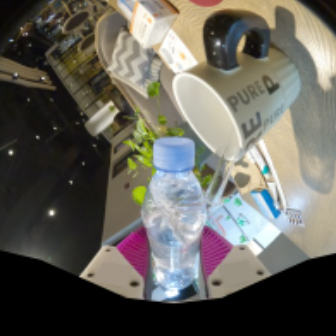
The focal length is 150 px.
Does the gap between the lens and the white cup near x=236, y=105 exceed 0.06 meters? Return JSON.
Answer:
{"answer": true}
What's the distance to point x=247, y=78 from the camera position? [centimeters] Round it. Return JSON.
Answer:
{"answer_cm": 8}
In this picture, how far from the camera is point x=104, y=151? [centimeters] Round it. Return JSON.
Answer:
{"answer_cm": 552}
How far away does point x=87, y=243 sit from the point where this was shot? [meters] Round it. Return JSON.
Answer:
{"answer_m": 1.99}
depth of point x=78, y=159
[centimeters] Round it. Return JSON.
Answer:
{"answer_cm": 382}
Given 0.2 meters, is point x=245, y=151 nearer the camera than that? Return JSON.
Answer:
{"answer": true}
